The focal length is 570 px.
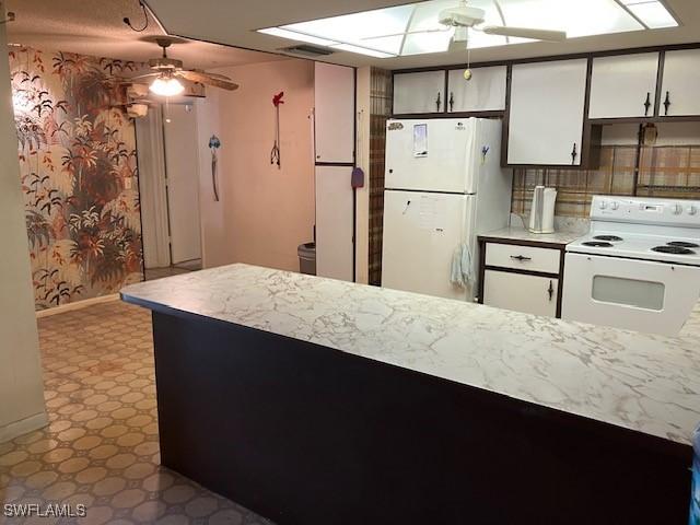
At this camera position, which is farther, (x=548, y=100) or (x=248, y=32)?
(x=548, y=100)

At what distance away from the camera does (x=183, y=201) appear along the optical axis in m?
7.30

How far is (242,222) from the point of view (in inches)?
253

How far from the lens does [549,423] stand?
1530mm

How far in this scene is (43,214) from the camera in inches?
200

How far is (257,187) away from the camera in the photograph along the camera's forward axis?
6195 mm

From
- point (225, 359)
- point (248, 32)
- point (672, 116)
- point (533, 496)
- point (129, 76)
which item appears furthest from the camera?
point (129, 76)

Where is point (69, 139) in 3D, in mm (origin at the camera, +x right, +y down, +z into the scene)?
(-2547, -1117, 5207)

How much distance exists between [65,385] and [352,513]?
2481 mm

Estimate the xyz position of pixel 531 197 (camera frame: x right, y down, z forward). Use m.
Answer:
(1.39, -0.50, 4.41)

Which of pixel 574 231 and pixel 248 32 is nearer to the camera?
pixel 248 32

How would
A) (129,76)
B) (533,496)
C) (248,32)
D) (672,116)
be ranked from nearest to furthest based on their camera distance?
(533,496) → (248,32) → (672,116) → (129,76)

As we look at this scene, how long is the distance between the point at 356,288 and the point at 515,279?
1865mm

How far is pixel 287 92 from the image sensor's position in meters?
5.71

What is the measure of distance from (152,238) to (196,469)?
496 cm

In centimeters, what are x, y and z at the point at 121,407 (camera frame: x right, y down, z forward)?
(-134, 85, 338)

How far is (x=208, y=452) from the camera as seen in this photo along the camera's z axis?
2.54 metres

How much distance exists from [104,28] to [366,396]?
3417 millimetres

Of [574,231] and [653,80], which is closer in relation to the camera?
[653,80]

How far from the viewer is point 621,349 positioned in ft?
5.68

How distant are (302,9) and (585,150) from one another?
2.30 m

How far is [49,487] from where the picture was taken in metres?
2.60

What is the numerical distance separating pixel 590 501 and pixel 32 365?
2.83 m
